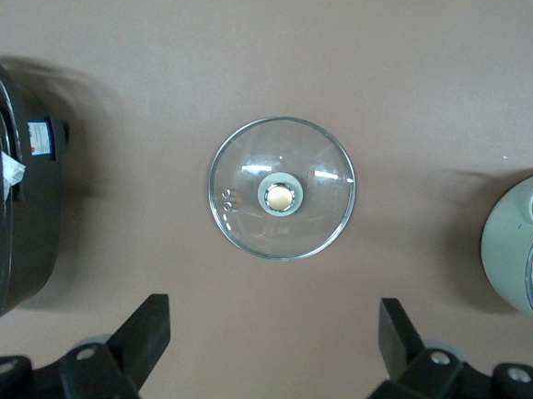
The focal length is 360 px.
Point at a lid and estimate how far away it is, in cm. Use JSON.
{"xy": [283, 182], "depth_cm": 54.2}
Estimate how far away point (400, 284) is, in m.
0.622
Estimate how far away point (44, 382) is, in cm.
9.9
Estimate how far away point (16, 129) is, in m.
0.431
